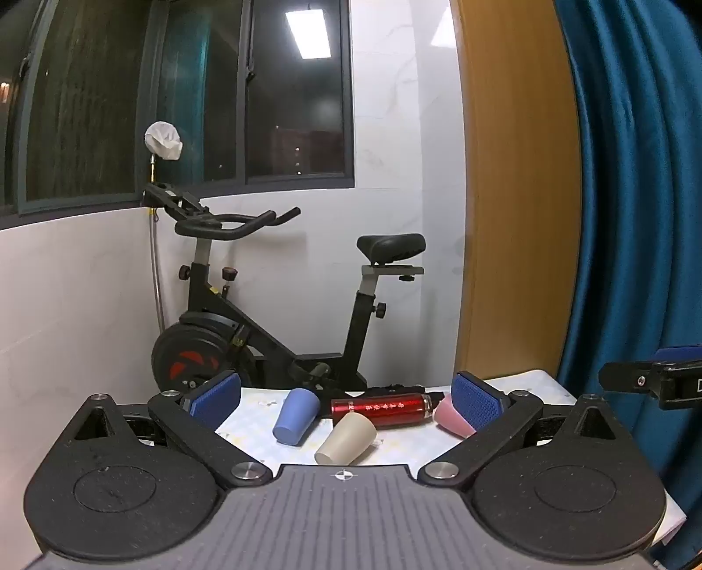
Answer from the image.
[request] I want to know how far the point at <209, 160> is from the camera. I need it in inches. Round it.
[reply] 51 in
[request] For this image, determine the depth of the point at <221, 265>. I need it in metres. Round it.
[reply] 1.31 m
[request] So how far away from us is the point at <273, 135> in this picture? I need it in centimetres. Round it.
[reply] 124 cm
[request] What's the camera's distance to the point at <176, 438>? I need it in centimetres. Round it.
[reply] 7 cm
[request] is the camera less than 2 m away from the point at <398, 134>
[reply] yes
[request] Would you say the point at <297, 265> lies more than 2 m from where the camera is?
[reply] no
